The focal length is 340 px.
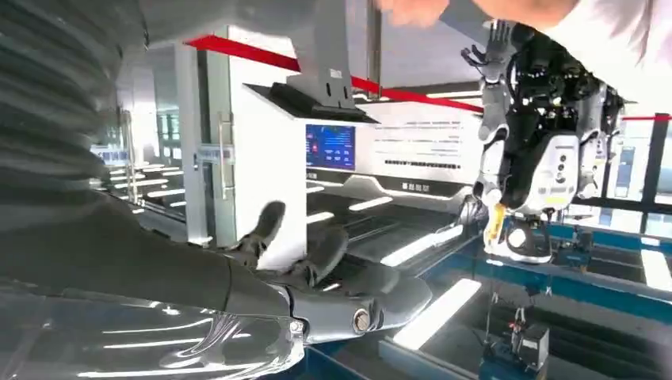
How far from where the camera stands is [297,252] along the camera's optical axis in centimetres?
397.8

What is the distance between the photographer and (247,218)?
334.5 cm

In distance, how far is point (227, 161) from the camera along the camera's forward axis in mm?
3194

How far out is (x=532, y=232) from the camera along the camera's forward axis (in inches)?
69.66

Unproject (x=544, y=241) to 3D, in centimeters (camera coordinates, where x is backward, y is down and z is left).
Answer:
(-177.2, 25.2, -108.4)

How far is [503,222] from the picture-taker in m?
1.818

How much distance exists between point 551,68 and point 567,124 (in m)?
0.283

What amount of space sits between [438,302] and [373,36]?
7.902 ft

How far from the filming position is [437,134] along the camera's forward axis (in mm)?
7400

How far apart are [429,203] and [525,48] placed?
6215 mm

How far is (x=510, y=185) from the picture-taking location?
1663 mm

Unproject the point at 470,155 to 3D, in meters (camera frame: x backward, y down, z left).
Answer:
(-7.056, -0.765, -2.758)

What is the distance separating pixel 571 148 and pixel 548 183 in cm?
19.4

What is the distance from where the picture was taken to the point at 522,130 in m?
1.627

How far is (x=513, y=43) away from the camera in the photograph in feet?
5.210

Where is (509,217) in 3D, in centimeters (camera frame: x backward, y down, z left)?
(-180.8, 13.1, -91.4)
